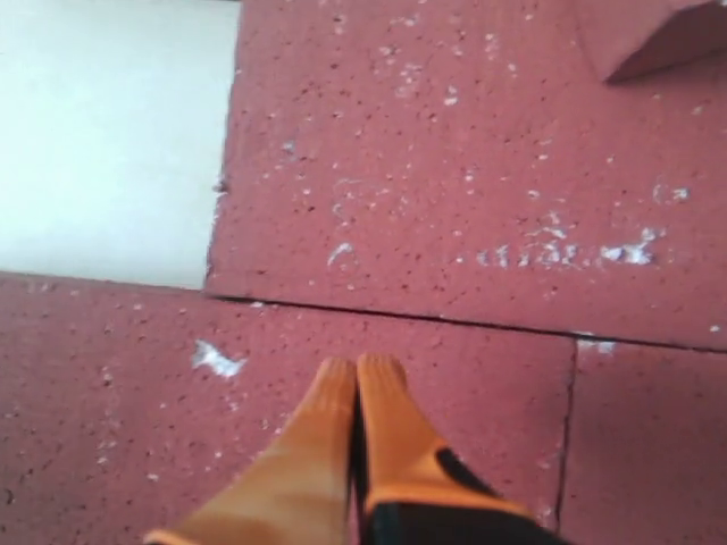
Estimate how far from the lens the third-row brick at <138, 432> is.
Answer:
185 mm
Looking at this photo, what's the depth of the second-row brick at <454, 149>?
Answer:
188 mm
Tell me the distance from the camera to the surface at <77, 124>.
Answer:
244 mm
